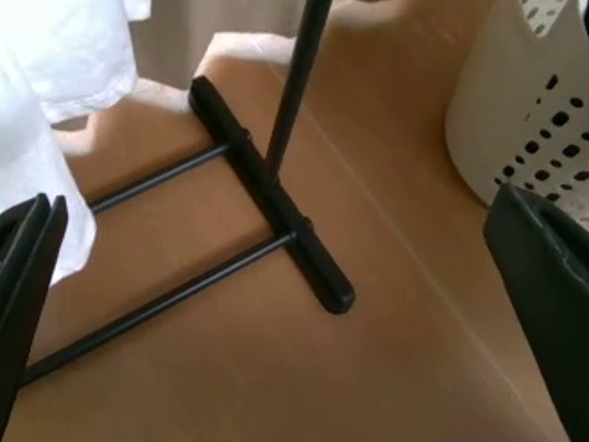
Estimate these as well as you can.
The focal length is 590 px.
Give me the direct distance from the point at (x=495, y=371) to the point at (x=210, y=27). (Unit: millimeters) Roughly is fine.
620
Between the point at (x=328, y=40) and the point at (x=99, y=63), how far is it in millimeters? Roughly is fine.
609
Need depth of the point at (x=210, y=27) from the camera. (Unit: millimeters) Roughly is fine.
856
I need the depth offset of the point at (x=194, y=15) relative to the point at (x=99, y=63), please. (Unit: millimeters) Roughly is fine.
289
